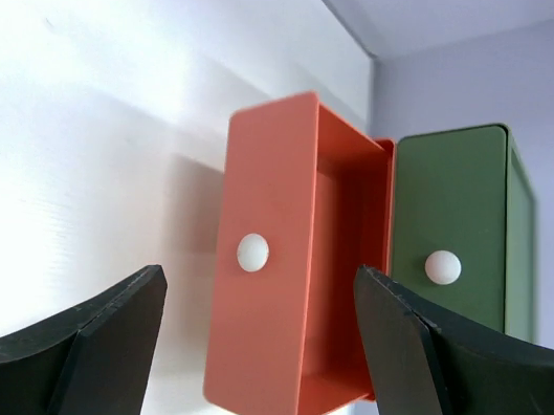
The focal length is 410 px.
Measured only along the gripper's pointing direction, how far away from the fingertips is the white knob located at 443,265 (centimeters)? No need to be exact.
About 6 centimeters.
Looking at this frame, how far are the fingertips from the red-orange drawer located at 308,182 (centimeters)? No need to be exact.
About 9 centimeters.
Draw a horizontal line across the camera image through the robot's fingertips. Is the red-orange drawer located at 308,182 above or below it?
Above.
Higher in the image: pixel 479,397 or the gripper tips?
The gripper tips.
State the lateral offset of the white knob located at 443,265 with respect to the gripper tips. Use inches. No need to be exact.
5 inches to the right.
